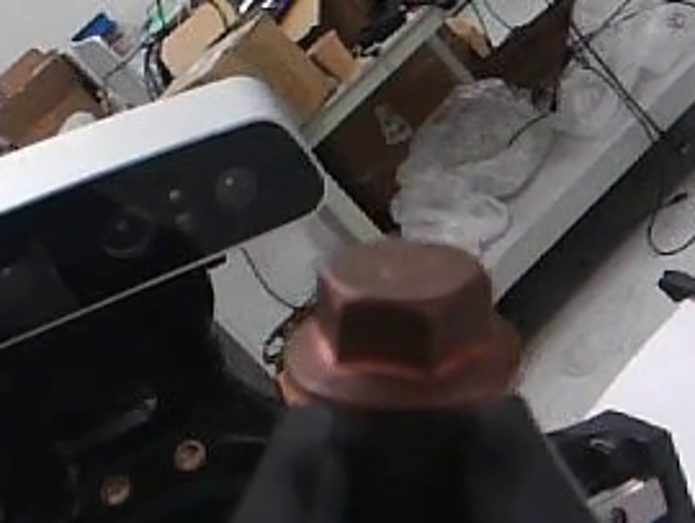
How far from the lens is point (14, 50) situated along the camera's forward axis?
11.005ft

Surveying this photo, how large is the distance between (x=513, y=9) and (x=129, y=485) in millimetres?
3079

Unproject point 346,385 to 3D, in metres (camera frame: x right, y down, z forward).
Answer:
(0.000, 0.009, 0.099)

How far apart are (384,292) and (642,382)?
67.1cm

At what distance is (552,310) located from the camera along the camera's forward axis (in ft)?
8.236

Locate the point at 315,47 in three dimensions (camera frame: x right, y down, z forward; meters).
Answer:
(-0.068, -0.443, 2.594)

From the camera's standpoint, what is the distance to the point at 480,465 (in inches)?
3.97

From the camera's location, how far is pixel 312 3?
2.714m

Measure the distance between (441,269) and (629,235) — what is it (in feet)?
8.109

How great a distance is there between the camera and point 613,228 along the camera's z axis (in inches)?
101.77

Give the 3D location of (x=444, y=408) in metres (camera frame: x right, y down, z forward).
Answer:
(0.007, 0.011, 0.098)

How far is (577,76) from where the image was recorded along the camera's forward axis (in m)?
2.899

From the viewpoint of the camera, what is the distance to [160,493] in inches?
9.72

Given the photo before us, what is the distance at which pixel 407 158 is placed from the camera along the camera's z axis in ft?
9.802

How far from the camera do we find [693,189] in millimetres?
2458
